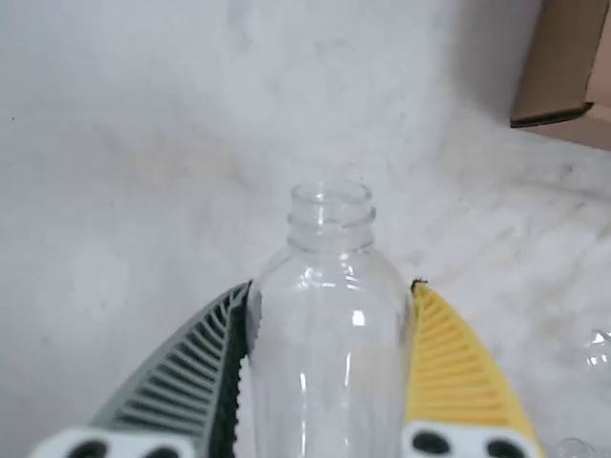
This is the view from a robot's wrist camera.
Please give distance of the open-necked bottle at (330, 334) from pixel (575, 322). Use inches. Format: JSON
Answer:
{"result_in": 5.6}
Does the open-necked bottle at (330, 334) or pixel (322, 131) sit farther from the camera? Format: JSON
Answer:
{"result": "pixel (322, 131)"}
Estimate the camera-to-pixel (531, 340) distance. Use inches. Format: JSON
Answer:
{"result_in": 7.7}
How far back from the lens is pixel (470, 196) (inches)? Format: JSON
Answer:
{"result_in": 7.4}
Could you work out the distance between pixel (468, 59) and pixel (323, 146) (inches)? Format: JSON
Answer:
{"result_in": 2.7}
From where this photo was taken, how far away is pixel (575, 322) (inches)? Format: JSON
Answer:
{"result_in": 7.7}
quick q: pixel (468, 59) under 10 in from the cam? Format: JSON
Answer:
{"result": true}
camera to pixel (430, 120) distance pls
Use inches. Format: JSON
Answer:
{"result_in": 7.2}
